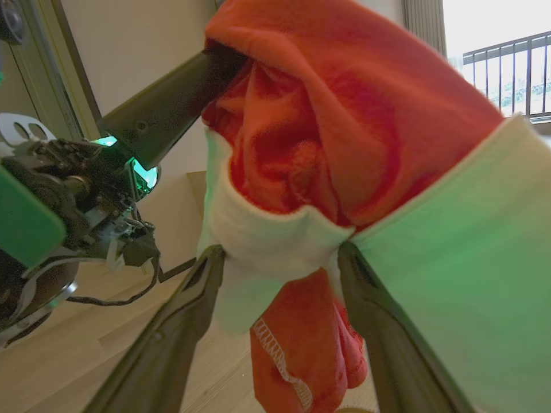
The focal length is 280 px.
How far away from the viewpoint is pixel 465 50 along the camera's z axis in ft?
9.626

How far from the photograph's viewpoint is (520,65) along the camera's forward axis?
8.796 ft

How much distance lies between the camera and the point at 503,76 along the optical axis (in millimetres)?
2799

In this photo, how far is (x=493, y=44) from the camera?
276.6cm

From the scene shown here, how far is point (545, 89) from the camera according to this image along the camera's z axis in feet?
8.587

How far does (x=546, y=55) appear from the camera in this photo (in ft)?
8.320
